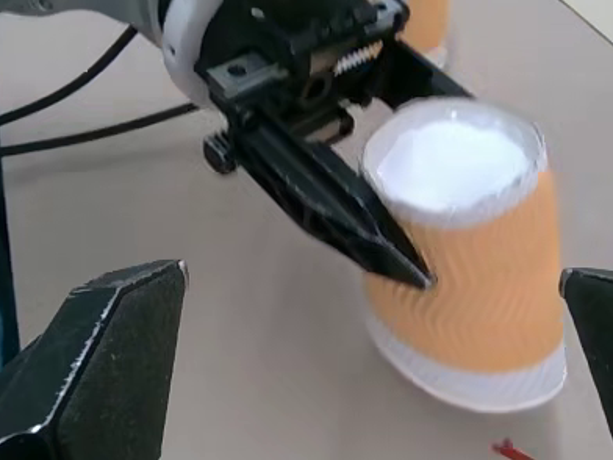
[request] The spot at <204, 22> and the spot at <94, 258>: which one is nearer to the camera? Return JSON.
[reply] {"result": "spot at <204, 22>"}
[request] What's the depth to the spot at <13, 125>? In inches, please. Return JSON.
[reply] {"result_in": 13.6}
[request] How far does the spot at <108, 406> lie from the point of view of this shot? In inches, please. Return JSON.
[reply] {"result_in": 2.7}
